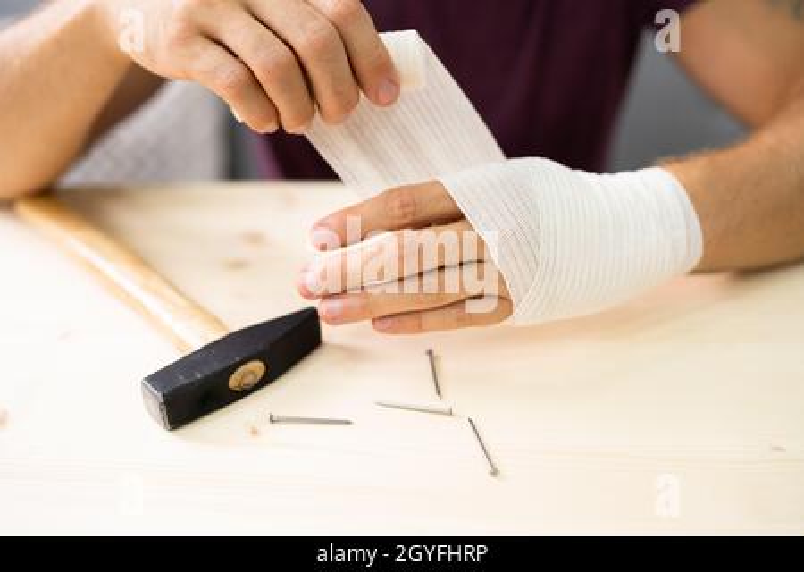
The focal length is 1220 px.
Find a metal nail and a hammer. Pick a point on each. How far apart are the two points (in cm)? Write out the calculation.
Metal nail: pixel (308, 420), depth ≈ 61.1 cm
Hammer: pixel (183, 324), depth ≈ 66.8 cm
Gap in the image plane ≈ 8.6 cm
Depth gap = 66.8 - 61.1 = 5.7 cm
Total distance = √(gap in the image plane² + depth gap²) = √(8.6² + 5.7²) = 10.3 cm
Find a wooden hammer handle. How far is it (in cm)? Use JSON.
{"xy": [124, 274], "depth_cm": 71.6}
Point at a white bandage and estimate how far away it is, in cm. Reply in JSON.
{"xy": [519, 197], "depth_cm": 64.7}
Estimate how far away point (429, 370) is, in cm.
64.9
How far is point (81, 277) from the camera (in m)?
0.74
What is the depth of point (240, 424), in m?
0.61
